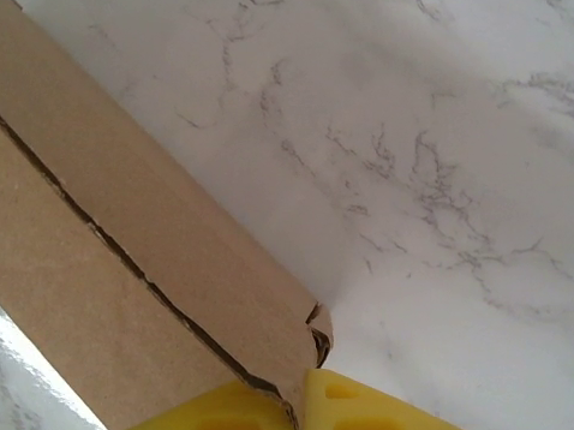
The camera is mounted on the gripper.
Q1. The spot at (555,273) is how far from the camera?
A1. 268 mm.

Q2. I'm checking: the spot at (387,275) further than 630 mm from the camera? True or false?
A2. false

Q3. Does the spot at (399,65) lie beyond 170 mm of the camera? True or false?
A3. true

Q4. Range to the spot at (531,34)?
A4. Roughly 292 mm.

